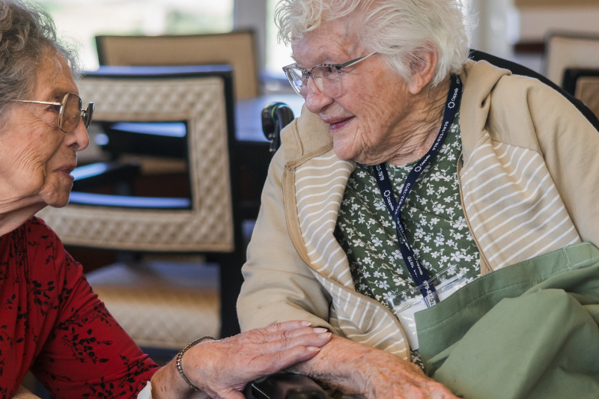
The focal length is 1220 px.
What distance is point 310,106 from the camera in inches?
66.7

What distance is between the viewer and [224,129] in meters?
2.53

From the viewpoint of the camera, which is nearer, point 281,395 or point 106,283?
point 281,395

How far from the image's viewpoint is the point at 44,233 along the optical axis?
1.70 meters

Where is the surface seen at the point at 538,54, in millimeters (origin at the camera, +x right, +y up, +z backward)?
(941, 572, -4997)

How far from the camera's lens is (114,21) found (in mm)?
4746

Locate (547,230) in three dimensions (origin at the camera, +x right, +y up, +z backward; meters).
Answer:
(0.32, -0.04, -1.65)

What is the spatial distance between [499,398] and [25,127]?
68 cm

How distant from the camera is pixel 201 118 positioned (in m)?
2.54

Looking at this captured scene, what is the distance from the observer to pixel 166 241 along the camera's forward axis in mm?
2628

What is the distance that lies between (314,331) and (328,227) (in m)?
0.20

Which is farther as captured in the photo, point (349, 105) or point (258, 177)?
point (258, 177)

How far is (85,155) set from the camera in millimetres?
4341

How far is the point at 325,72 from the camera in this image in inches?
66.3

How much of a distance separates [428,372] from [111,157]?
2.20 m

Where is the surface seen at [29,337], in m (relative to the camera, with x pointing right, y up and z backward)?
(-0.37, -0.19, -1.64)

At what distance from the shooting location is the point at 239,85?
415 cm

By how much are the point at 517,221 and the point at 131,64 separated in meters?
2.35

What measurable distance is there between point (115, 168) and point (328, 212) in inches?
50.1

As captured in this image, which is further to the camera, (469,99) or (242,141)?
(242,141)

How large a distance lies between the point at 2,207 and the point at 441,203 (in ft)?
1.94

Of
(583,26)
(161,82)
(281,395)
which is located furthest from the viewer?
(583,26)

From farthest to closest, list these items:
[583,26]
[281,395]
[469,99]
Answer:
[583,26] > [469,99] > [281,395]
